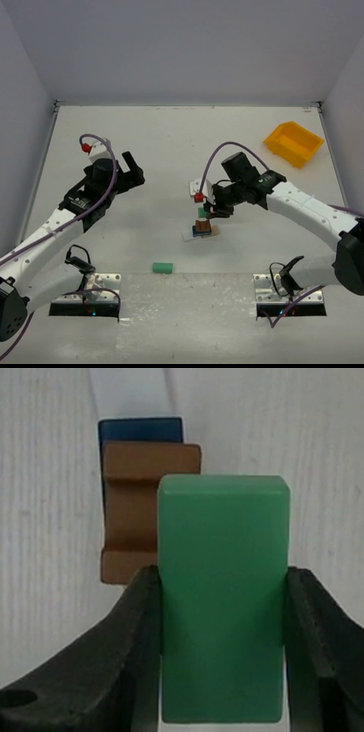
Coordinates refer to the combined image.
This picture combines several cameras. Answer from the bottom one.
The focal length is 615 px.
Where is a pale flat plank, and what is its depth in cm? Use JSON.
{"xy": [134, 377], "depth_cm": 24.7}
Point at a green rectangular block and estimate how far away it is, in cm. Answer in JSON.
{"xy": [221, 530], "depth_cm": 13.2}
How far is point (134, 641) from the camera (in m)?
0.096
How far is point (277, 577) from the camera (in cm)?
13.5
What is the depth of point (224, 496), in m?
0.131
